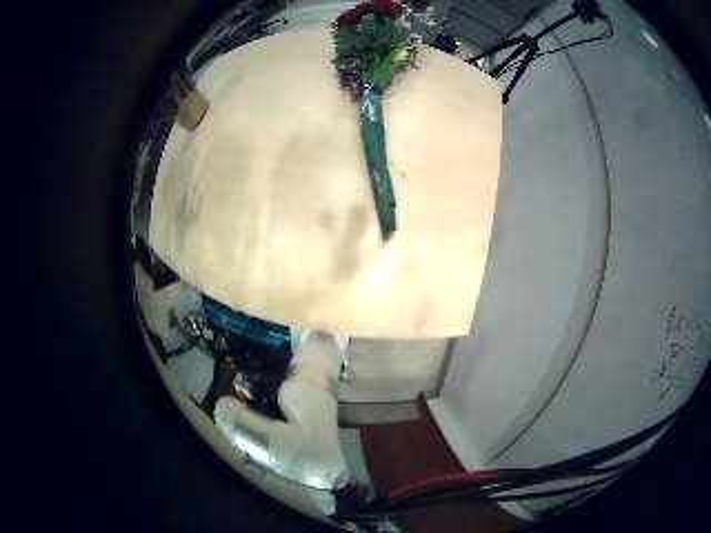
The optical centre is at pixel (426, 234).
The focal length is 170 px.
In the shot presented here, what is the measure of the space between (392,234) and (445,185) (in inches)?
6.20

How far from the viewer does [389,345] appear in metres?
0.973

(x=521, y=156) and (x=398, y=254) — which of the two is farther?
(x=521, y=156)

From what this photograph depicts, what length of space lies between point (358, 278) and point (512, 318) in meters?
0.727

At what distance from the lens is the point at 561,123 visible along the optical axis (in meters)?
0.560

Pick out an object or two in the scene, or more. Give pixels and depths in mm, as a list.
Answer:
- bouquet (374,89): 257 mm

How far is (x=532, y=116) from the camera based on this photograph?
732 mm

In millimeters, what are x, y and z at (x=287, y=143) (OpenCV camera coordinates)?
(-279, -183, 242)

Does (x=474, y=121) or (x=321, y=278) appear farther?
(x=474, y=121)

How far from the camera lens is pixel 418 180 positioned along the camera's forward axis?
33.9 centimetres

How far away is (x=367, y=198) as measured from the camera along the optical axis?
0.308 m

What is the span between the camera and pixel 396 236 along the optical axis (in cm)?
32.6

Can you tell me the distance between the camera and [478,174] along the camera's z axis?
1.287ft

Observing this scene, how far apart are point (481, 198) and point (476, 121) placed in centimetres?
22.4

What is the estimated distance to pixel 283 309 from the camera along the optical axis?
0.250 metres

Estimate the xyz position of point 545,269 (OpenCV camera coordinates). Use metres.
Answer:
(0.495, 0.147, 0.604)

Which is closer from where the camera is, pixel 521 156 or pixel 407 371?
pixel 521 156

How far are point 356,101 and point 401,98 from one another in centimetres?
10.2
